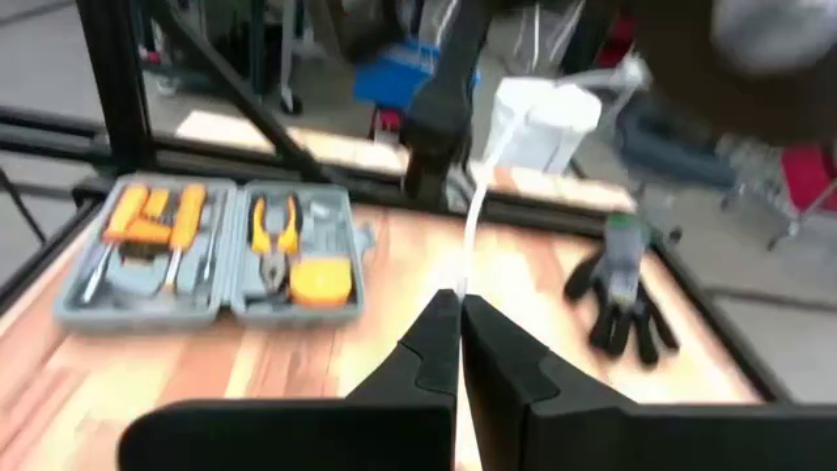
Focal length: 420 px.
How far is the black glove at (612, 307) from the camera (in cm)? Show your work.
Physical size ≈ 14.7 cm
Opposite edges: (583, 262), (649, 365)
Size in the image = √((649 - 583)² + (365 - 262)²) = 122 px
Distance = focal length · physical size / size in the image = 420 · 14.7 / 122 = 50.6 cm
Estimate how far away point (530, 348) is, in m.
0.074
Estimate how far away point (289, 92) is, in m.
2.257
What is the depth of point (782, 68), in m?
0.096
